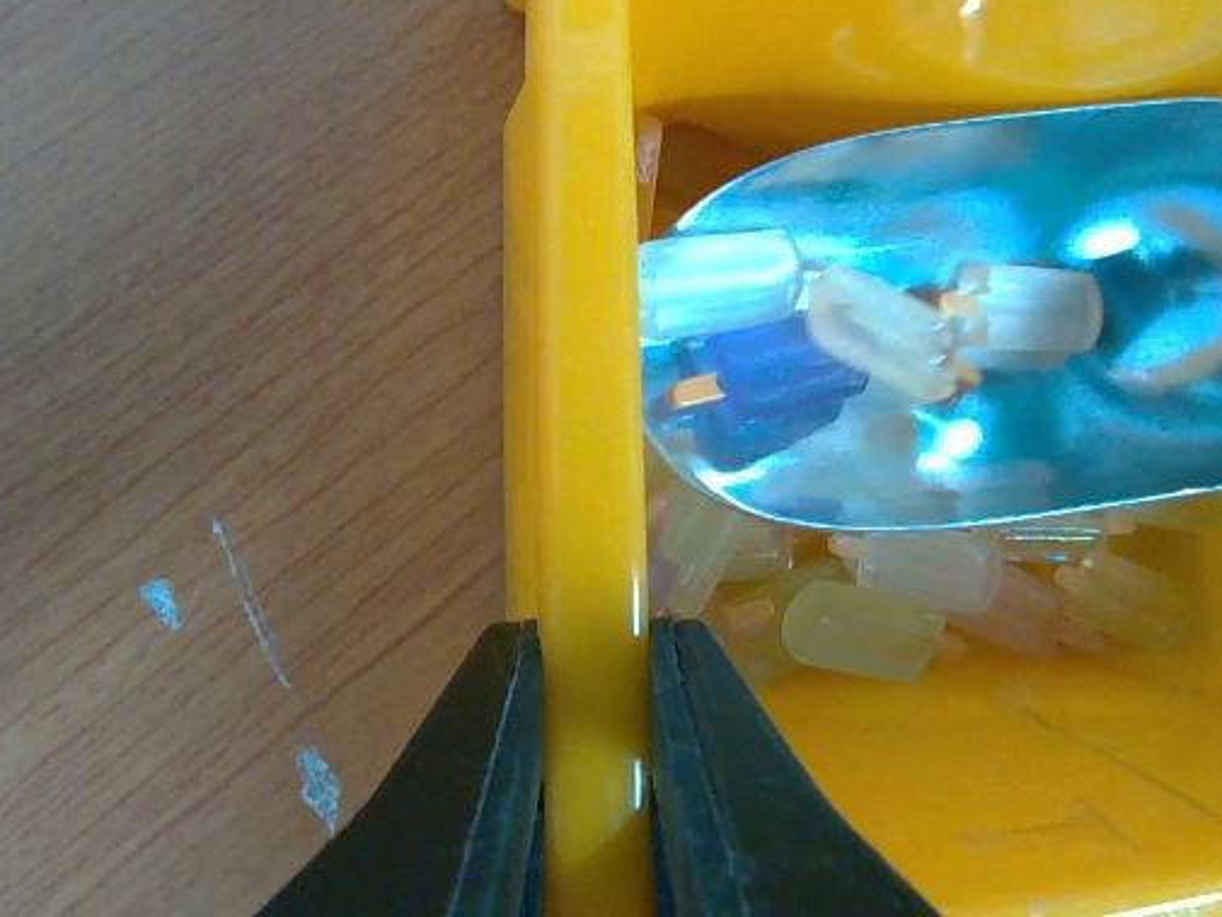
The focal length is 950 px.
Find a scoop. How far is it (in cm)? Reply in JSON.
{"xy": [1211, 226], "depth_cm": 14.6}
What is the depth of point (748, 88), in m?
0.152
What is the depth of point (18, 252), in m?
0.146
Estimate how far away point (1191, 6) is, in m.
0.129
